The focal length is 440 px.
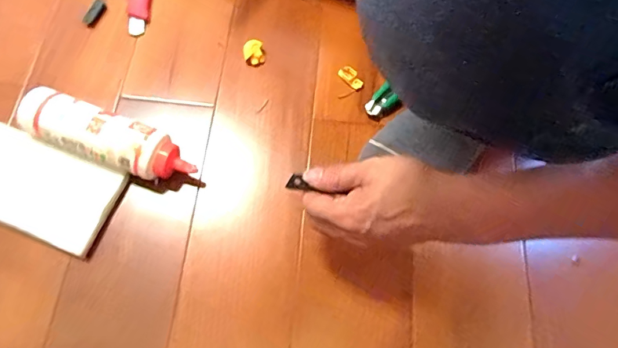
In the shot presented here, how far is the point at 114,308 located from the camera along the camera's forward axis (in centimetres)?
47.0

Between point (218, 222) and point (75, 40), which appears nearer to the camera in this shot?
point (218, 222)

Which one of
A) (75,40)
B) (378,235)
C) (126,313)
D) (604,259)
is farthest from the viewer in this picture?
(75,40)

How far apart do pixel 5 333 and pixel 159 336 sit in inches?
6.18

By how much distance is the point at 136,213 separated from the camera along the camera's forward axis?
0.507m

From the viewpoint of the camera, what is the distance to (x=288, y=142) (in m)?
0.545

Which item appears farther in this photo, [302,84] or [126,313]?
[302,84]

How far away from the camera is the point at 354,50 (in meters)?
0.590

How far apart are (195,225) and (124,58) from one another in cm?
25.9

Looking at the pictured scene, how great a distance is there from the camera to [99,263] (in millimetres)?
486

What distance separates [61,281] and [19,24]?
0.382 m

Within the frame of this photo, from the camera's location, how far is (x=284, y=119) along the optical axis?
558 mm

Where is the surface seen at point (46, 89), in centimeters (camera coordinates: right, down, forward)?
(-30.7, -9.9, 49.0)

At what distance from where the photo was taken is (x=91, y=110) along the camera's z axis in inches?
19.30

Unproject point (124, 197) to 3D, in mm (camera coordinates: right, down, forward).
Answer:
(-219, 27, 511)

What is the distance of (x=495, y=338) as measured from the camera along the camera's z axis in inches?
20.25

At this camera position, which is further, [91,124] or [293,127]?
[293,127]

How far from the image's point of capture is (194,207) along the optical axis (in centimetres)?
50.9

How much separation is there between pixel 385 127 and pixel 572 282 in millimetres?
268

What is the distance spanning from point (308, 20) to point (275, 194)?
26.5cm

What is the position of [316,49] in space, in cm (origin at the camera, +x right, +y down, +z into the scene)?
(0.9, -17.4, 59.9)

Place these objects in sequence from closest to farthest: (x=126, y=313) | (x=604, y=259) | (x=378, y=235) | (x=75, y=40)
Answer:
(x=378, y=235) < (x=126, y=313) < (x=604, y=259) < (x=75, y=40)

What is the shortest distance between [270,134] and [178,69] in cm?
16.4
